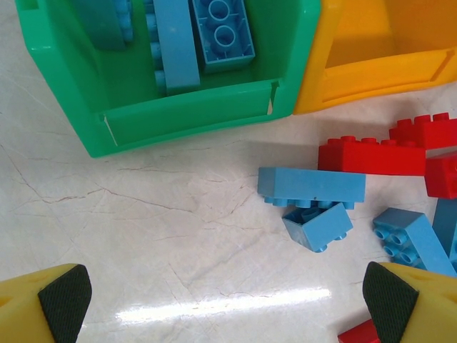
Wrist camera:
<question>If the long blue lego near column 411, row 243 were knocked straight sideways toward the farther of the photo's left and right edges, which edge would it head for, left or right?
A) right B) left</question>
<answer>B)</answer>
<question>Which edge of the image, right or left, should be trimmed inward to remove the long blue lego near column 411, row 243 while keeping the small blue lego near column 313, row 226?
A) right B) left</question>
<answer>A)</answer>
